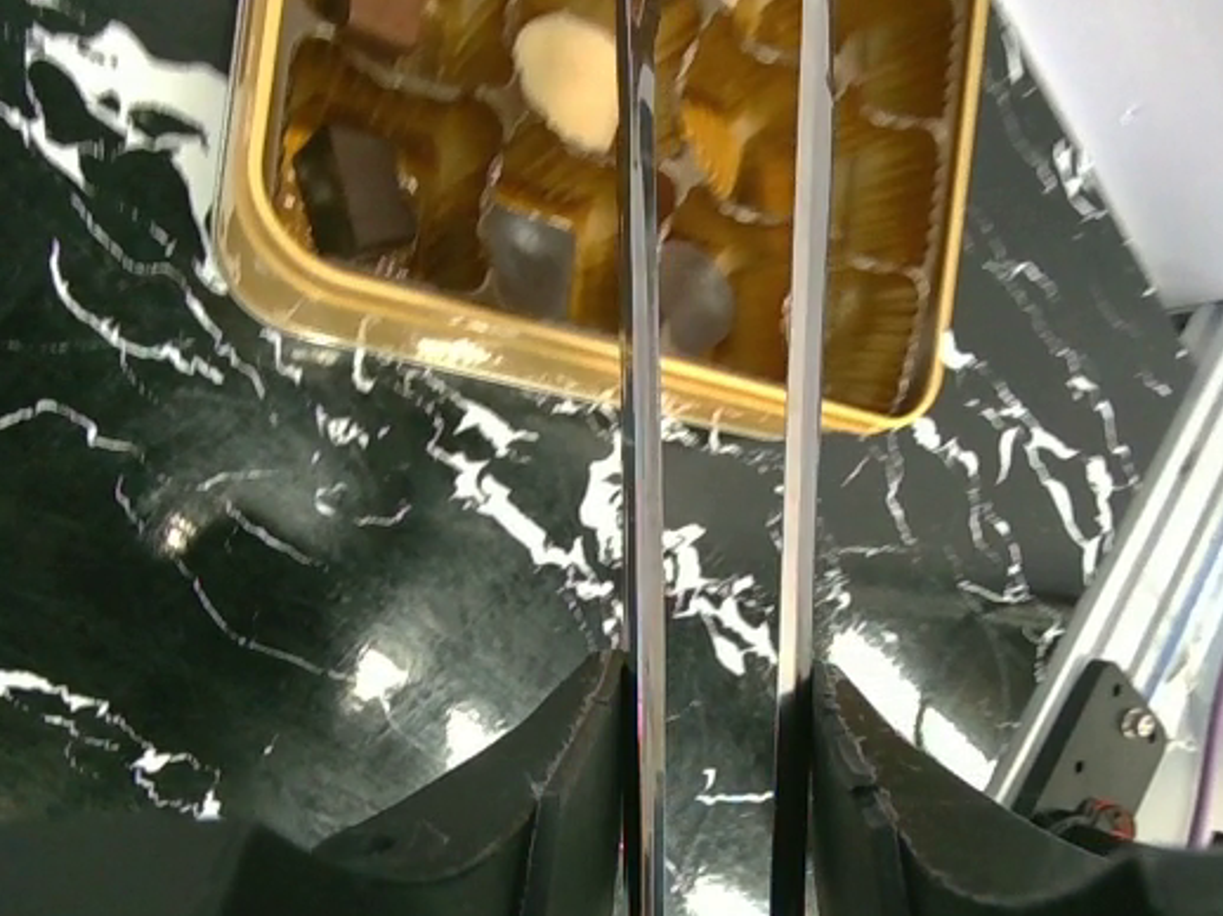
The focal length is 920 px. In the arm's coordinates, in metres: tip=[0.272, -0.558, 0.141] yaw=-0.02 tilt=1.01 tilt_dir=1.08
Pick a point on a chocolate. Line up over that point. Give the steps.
Chocolate: pixel (563, 72)
Where the gripper would land: (458, 626)
Gap right in the image ≈ 0.012 m
Gap up in the image ≈ 0.139 m
Image right, in the arm's axes = (cos(yaw), sin(yaw)) = (cos(-0.02), sin(-0.02)) = (1.000, -0.020)
Image up, in the arm's axes = (-sin(yaw), cos(yaw)) = (0.020, 1.000)
Move = gap right · image right + gap up · image up = 0.012 · (1.000, -0.020) + 0.139 · (0.020, 1.000) = (0.015, 0.139) m
New position = tip + move = (0.272, -0.558) + (0.015, 0.139) = (0.287, -0.419) m
Distance to move = √(0.015² + 0.139²) = 0.140 m
Lined up to begin with (within 0.02 m)? 0.140 ≥ 0.02, so no
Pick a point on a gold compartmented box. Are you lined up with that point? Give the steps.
Gold compartmented box: pixel (279, 249)
Where the gripper would land: (458, 626)
Gap right in the image ≈ -0.055 m
Gap up in the image ≈ 0.077 m
Image right, in the arm's axes = (cos(yaw), sin(yaw)) = (cos(-0.02), sin(-0.02)) = (1.000, -0.020)
Image up, in the arm's axes = (-sin(yaw), cos(yaw)) = (0.020, 1.000)
Move = gap right · image right + gap up · image up = -0.055 · (1.000, -0.020) + 0.077 · (0.020, 1.000) = (-0.053, 0.078) m
New position = tip + move = (0.272, -0.558) + (-0.053, 0.078) = (0.219, -0.480) m
Distance to move = √((-0.053)² + 0.078²) = 0.094 m
Lined up (within 0.02 m)? 0.094 ≥ 0.02, so no
